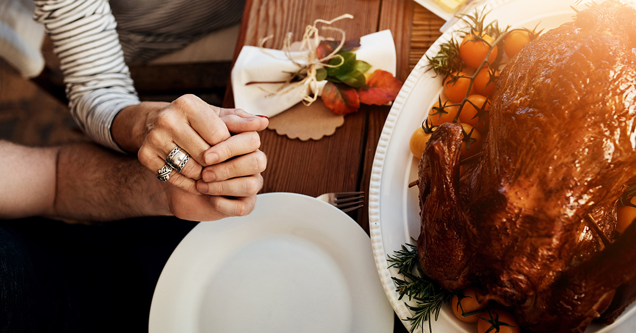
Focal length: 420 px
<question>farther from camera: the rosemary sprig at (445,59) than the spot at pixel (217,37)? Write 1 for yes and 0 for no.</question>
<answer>0</answer>
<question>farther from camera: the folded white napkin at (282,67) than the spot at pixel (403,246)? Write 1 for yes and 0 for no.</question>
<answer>1</answer>
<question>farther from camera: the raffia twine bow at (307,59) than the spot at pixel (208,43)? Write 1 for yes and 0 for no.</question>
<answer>0</answer>
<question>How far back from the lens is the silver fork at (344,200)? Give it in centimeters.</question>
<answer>The depth is 47 cm.</answer>
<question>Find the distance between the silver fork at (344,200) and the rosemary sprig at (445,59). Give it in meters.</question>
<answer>It comes to 0.19 m.</answer>
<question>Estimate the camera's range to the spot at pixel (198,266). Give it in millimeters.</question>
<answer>The camera is 461 mm from the spot at pixel (198,266).</answer>
